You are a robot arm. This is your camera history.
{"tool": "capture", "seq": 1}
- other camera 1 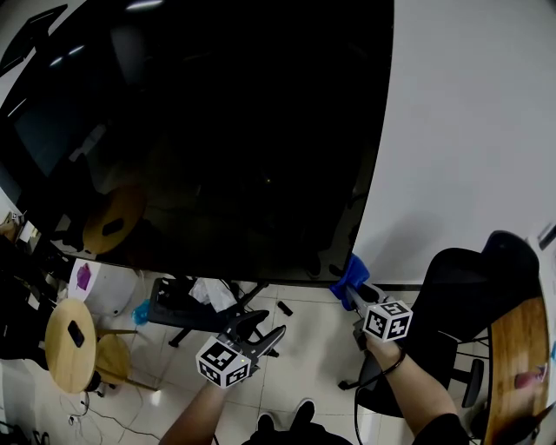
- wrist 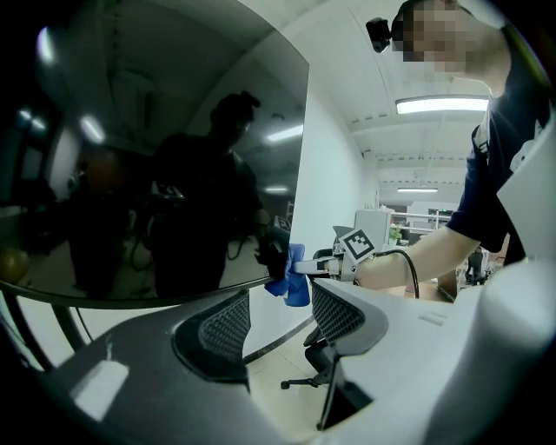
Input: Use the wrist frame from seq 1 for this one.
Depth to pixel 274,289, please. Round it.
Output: I'd say 0.3 metres.
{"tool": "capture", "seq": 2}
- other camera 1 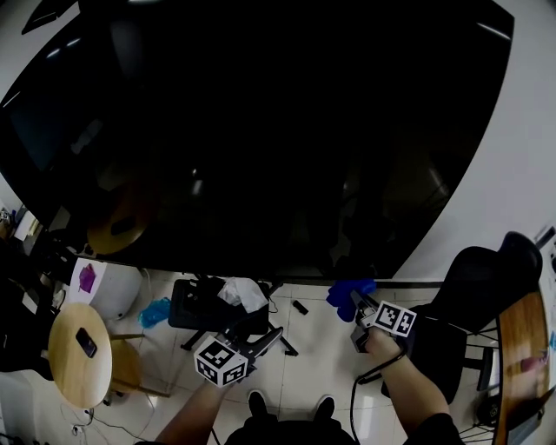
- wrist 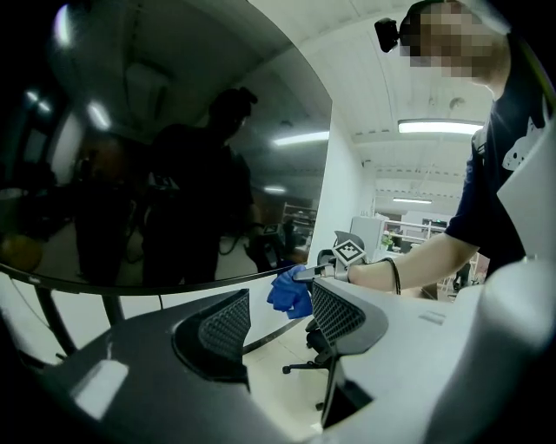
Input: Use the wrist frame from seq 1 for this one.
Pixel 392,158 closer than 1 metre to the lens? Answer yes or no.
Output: no
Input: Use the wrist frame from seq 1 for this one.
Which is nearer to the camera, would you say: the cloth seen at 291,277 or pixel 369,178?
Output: That's the cloth seen at 291,277.
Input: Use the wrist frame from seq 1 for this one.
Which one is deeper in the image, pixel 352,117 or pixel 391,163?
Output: Pixel 391,163 is deeper.
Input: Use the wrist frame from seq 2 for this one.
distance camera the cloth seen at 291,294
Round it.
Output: The camera is 0.3 metres from the cloth seen at 291,294.
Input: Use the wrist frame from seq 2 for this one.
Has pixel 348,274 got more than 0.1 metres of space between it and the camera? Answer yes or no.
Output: yes
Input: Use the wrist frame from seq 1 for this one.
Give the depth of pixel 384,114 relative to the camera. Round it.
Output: It's 1.3 metres away.
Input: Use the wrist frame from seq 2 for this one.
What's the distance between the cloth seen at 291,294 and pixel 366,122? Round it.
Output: Somewhere around 2.5 metres.
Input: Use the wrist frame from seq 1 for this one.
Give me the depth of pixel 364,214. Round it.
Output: Depth: 1.9 metres.
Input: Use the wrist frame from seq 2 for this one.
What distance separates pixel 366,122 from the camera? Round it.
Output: Somewhere near 1.6 metres.
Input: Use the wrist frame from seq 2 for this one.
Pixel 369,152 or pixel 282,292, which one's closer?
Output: Pixel 282,292, it seems.
